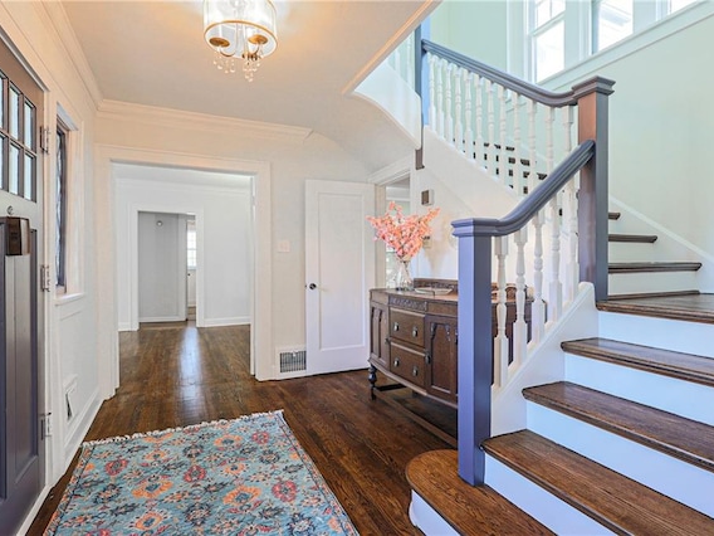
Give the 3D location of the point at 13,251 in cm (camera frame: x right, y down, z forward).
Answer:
(-132, -7, 153)

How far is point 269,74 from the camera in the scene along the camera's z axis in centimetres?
275

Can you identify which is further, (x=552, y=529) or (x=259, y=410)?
(x=259, y=410)

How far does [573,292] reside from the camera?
180 centimetres

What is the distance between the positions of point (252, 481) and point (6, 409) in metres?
1.08

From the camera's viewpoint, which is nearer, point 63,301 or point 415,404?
point 63,301

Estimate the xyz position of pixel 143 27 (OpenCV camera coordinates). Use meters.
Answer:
(-1.19, -1.34, 2.20)

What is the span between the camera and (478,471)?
1508 millimetres

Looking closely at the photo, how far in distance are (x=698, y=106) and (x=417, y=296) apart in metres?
2.19

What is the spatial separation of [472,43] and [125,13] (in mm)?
3670

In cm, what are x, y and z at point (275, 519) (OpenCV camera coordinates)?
(-35, 109, 170)

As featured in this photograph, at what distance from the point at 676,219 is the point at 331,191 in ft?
9.31

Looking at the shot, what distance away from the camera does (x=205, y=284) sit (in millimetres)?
7004

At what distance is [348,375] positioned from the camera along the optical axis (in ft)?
12.8

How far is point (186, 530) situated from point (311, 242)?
2.64m

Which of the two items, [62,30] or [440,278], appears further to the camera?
[440,278]

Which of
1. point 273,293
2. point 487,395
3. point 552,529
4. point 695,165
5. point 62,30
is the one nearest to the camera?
point 552,529

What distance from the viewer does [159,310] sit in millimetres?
7510

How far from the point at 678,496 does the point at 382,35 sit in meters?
2.45

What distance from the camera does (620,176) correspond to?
117 inches

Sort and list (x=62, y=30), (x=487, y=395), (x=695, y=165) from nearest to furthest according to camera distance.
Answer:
(x=487, y=395) → (x=62, y=30) → (x=695, y=165)

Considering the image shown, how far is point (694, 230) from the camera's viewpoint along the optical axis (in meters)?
2.51

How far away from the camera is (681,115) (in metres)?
2.56
